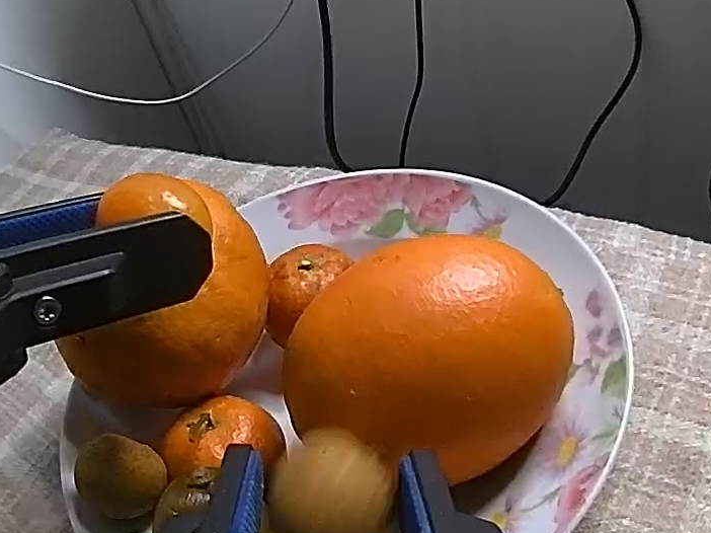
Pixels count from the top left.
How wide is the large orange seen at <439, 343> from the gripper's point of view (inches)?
Roughly 2.6 in
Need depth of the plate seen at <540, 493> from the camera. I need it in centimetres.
Roughly 14.1 cm
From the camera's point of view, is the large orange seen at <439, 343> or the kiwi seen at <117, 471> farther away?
The kiwi
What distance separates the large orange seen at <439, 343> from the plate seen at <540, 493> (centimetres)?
Roughly 4.7 cm
